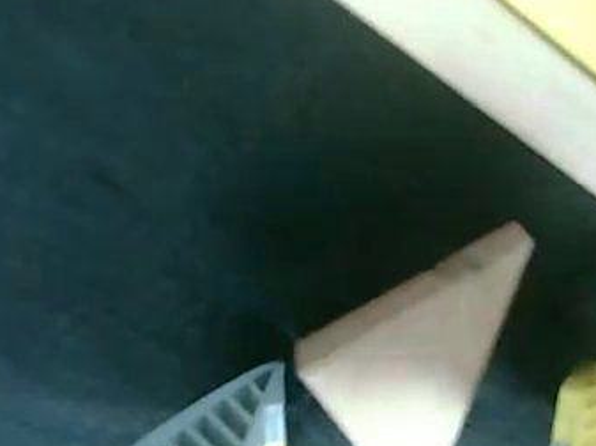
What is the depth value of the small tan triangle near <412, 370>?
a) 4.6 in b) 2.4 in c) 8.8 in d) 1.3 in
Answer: a
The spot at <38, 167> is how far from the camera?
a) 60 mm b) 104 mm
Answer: b
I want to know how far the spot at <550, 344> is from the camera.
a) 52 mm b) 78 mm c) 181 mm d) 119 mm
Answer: d
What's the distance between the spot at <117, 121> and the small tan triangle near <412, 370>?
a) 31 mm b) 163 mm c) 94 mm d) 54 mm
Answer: d
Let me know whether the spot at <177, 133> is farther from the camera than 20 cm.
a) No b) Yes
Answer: a
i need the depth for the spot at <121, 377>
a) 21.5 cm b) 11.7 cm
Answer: b
